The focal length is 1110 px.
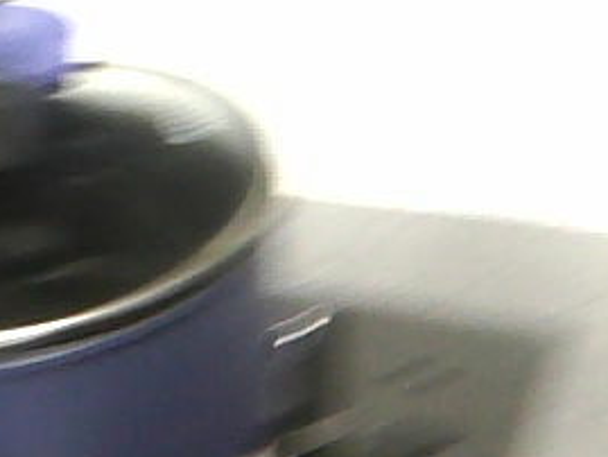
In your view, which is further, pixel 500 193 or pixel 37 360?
pixel 500 193

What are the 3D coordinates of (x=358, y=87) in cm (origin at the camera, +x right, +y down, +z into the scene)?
(2.7, -7.3, 59.4)

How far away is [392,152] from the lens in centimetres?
60.8

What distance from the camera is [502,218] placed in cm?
59.7

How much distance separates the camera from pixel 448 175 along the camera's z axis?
605 mm

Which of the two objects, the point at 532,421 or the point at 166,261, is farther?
the point at 532,421

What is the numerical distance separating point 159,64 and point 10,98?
303 millimetres

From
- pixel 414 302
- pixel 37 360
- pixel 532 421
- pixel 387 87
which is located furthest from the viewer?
pixel 387 87

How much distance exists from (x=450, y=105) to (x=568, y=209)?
0.079 m

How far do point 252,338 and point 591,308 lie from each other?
0.784ft

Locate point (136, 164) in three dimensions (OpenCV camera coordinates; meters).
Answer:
(-0.054, -0.021, 0.358)

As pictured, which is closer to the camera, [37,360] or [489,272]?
[37,360]

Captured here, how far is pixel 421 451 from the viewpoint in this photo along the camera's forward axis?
1.494 ft

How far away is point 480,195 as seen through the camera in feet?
1.987

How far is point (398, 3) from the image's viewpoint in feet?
1.850

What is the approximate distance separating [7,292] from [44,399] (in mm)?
33

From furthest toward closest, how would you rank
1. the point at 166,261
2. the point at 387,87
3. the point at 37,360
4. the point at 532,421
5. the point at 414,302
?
the point at 387,87, the point at 414,302, the point at 532,421, the point at 166,261, the point at 37,360

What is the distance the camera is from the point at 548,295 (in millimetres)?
541

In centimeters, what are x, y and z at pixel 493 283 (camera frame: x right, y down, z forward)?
(8.9, 2.7, 55.0)

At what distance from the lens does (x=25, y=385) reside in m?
0.287

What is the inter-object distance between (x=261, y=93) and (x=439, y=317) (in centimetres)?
16.4

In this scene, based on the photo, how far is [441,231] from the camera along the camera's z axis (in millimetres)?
589

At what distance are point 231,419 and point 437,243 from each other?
26.3 cm
